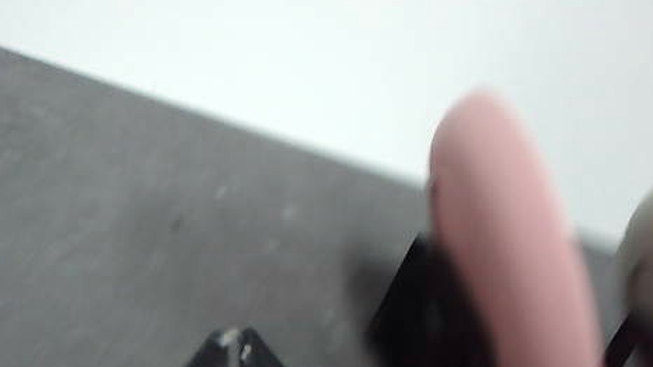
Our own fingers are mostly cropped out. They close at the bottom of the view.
Is the separation between the black rack at (428, 352) and the tool tip below 60 cm? Answer yes or no.
Answer:
yes
Give me the fingertip distance to the pink plate at (519, 296). [cm] Reply in plain English.
Answer:
It measures 19.2 cm.
